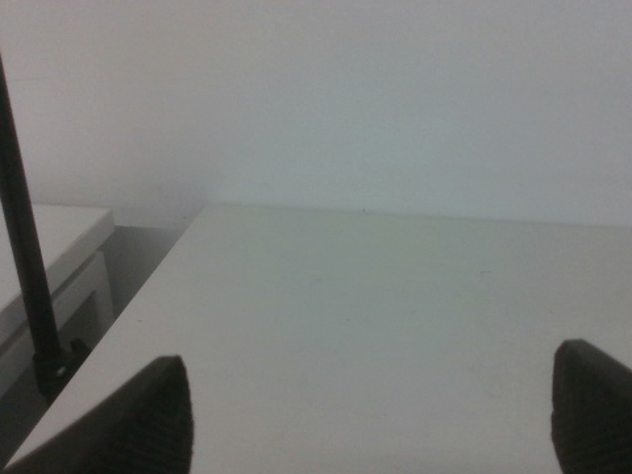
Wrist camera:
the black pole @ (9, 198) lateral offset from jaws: left: 26 centimetres
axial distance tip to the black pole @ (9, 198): 32 centimetres
